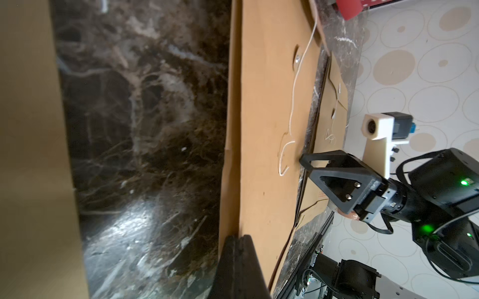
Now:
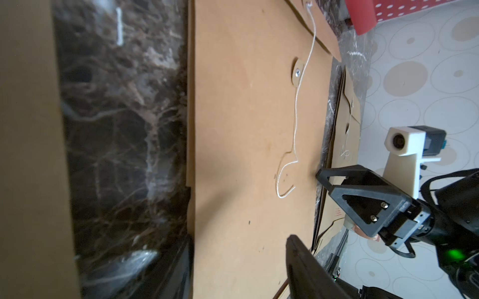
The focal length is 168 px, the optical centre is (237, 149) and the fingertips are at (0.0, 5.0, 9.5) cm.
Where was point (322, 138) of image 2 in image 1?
[307, 121]
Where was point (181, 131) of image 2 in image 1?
[162, 95]
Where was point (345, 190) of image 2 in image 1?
[322, 172]
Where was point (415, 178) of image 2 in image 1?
[386, 160]
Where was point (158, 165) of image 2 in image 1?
[141, 122]
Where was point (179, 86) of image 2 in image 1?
[159, 54]
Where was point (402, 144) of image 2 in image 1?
[374, 129]
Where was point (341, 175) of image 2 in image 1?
[323, 159]
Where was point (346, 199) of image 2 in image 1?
[325, 180]
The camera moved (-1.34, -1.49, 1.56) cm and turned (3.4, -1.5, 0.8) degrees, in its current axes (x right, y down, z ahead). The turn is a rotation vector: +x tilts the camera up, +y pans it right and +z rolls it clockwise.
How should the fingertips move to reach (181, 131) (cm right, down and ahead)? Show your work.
Match in image 1: (162, 95)
Lens distortion: small, but non-square pixels can throw off triangulation
Estimated depth ≈ 8.8 cm
Right of the camera = (x - centre x) × depth / focal length = (181 - 237) × 8.8 / 168 = -2.9 cm
Down from the camera = (y - centre y) × depth / focal length = (131 - 149) × 8.8 / 168 = -0.9 cm
Offset = (right, down, depth) - fingertips = (-2.9, -0.9, 8.8) - (0.0, 5.0, 9.5) = (-2.9, -5.9, -0.7) cm
Between the fingers? no
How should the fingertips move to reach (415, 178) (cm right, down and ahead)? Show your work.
Match in image 1: (386, 160)
Lens distortion: small, but non-square pixels can throw off triangulation
Estimated depth ≈ 20.7 cm
Right of the camera ≈ 22.1 cm
Down from the camera ≈ 3.4 cm
Offset = (right, down, depth) - fingertips = (22.1, 3.4, 20.7) - (0.0, 5.0, 9.5) = (22.1, -1.6, 11.2) cm
Between the fingers? no
